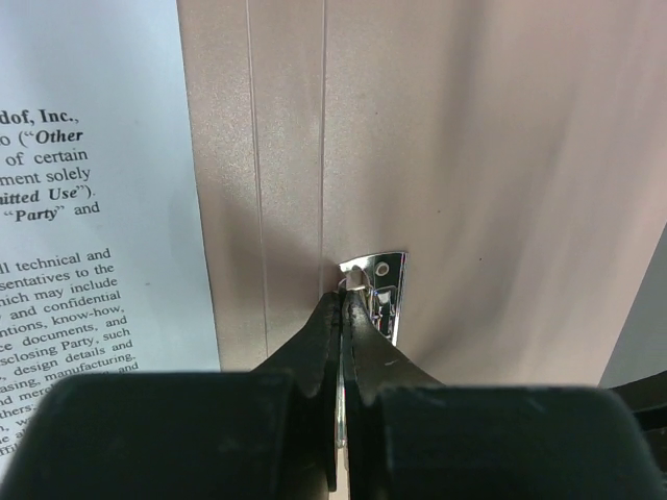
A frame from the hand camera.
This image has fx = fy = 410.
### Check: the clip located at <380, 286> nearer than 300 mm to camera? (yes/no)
Yes.

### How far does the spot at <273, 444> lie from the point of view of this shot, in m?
Around 0.032 m.

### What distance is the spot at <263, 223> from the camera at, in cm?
Around 12.4 cm.

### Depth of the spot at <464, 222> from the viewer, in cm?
Around 16.6 cm.

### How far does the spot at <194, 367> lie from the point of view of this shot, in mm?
Around 135 mm.

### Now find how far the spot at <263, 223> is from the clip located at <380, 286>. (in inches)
Around 2.2 in.

